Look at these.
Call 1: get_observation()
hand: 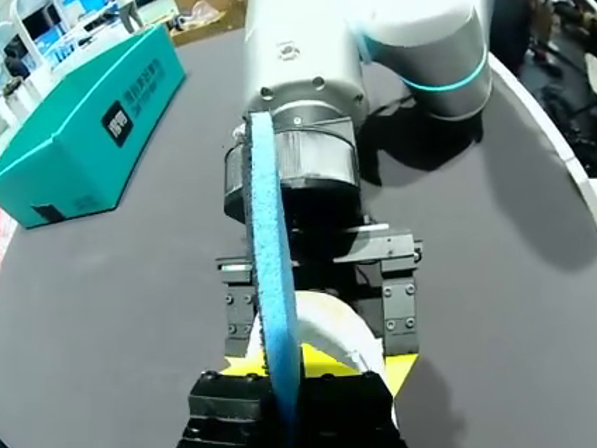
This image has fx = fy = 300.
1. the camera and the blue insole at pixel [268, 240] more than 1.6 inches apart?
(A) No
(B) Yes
(B) Yes
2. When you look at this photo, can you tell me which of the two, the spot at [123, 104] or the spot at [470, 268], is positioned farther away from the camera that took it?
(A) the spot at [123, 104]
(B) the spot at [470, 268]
(A) the spot at [123, 104]
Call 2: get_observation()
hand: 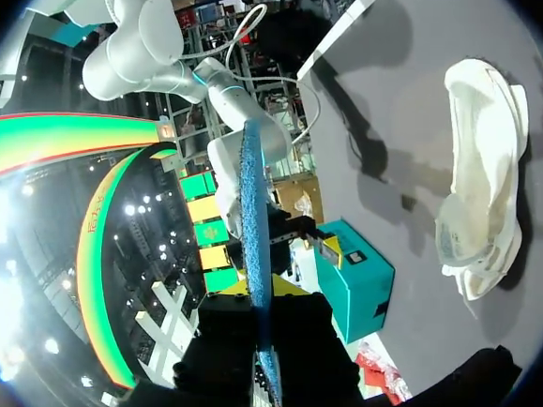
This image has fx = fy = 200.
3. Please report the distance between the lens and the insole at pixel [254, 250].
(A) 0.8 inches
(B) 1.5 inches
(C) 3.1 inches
(C) 3.1 inches
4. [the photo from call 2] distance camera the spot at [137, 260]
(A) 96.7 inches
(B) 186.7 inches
(B) 186.7 inches
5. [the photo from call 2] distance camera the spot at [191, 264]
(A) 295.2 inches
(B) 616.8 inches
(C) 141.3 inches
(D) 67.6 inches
(A) 295.2 inches
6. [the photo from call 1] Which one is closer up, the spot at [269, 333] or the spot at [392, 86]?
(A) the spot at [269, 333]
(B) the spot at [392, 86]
(A) the spot at [269, 333]
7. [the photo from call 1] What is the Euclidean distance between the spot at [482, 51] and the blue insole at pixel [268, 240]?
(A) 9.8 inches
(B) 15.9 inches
(A) 9.8 inches
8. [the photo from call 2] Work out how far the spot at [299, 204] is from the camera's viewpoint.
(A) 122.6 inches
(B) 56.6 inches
(A) 122.6 inches
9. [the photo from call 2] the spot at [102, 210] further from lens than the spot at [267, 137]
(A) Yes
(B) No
(A) Yes
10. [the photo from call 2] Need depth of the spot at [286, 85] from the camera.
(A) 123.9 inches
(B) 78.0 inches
(B) 78.0 inches
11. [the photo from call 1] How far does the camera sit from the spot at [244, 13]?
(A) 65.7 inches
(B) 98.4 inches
(B) 98.4 inches
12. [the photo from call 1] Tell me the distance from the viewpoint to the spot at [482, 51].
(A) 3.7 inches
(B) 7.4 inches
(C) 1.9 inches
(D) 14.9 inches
(B) 7.4 inches
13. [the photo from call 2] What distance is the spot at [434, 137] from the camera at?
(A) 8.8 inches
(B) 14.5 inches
(A) 8.8 inches
